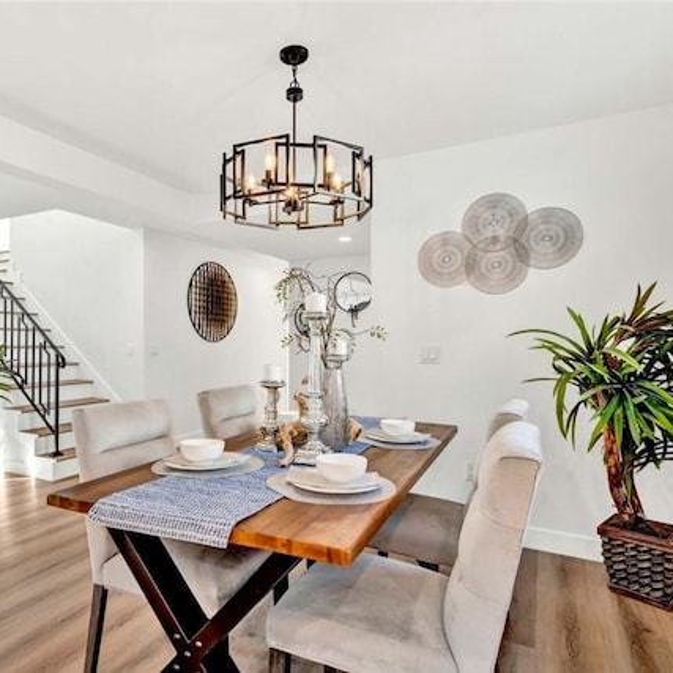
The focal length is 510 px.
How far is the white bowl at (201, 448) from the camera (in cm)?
172.6
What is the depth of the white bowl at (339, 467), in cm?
148.8
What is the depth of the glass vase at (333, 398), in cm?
203.1
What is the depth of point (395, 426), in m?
2.219
